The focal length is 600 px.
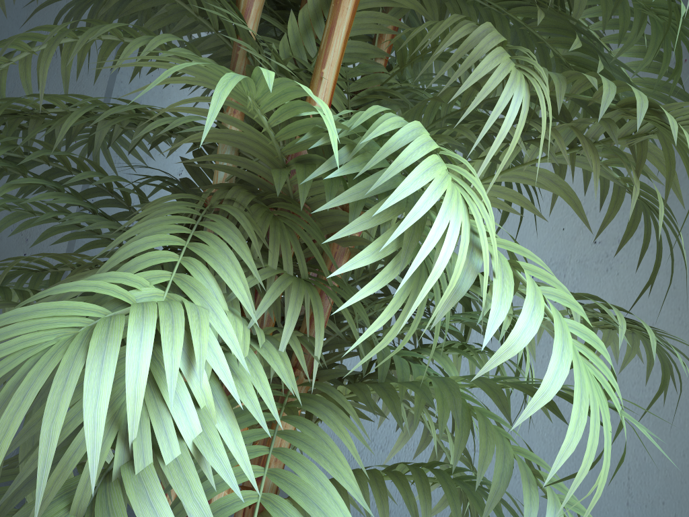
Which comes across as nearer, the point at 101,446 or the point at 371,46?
the point at 101,446

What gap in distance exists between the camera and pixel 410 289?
0.42m

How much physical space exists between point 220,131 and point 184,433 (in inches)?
10.7

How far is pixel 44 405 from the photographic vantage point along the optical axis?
0.31m

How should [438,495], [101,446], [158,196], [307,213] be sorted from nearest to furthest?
1. [101,446]
2. [307,213]
3. [438,495]
4. [158,196]

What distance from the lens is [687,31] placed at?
1.92 ft

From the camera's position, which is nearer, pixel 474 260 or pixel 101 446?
pixel 101 446

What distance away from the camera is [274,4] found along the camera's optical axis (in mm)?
768

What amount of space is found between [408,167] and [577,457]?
47.1 inches

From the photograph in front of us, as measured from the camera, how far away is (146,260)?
15.5 inches

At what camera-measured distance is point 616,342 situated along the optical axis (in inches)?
27.2

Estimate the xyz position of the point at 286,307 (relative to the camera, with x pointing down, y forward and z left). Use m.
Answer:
(0.04, 0.48, 0.05)

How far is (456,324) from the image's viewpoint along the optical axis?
1614 mm

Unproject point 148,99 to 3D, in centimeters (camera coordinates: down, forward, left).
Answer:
(-58, 218, 72)

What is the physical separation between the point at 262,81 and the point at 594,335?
11.6 inches

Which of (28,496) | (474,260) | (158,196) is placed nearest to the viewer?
(28,496)

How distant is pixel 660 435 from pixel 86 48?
4.65 ft

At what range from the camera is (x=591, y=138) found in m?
0.56

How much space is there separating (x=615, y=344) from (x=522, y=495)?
0.94 meters

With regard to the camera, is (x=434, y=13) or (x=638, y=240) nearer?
(x=434, y=13)

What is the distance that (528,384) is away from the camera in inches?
18.4

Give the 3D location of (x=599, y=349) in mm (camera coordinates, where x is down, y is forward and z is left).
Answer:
(65, 428, -183)

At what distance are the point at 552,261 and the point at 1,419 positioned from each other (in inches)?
57.4
